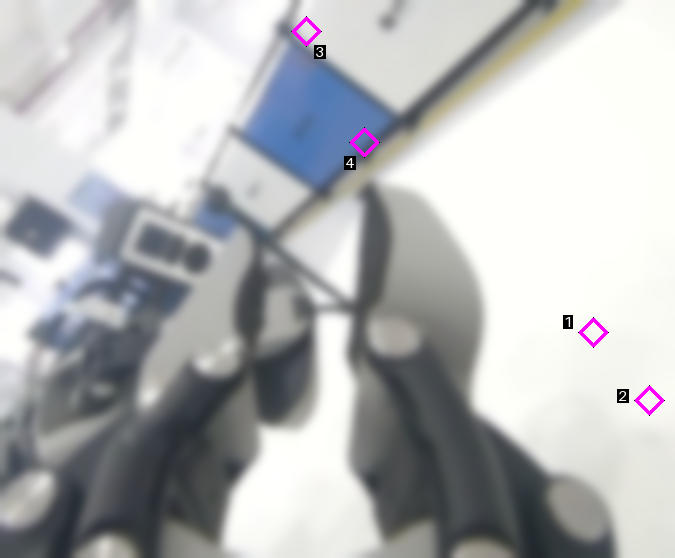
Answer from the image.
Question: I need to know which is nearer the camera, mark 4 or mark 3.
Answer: Mark 3.

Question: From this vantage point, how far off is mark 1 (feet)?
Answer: 0.8 feet.

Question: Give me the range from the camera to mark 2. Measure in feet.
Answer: 0.7 feet.

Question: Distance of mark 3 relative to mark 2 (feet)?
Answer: 10.2 feet.

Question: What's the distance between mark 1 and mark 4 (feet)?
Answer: 11.1 feet.

